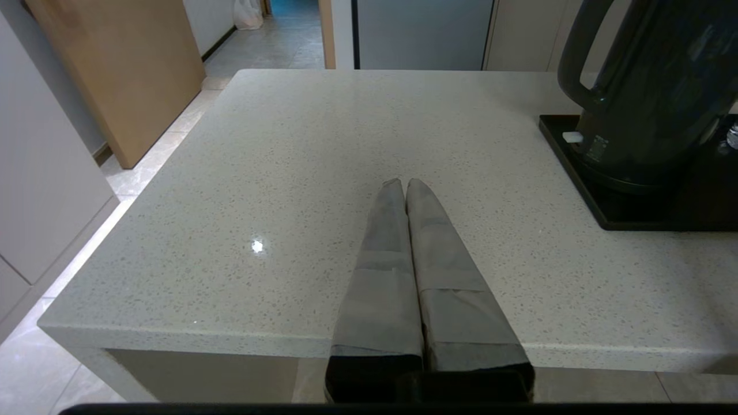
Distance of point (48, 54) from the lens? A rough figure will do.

~1.65 m

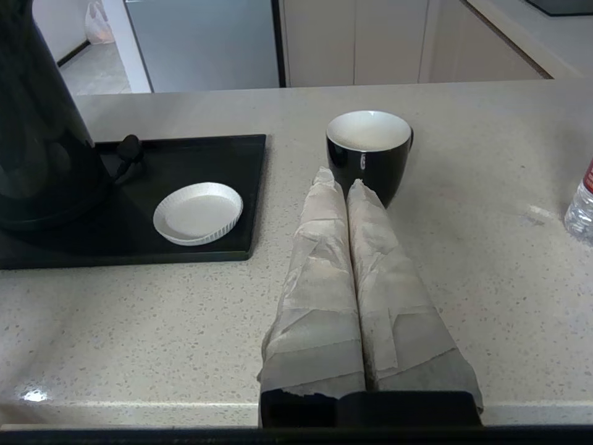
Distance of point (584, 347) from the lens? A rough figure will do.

~0.32 m

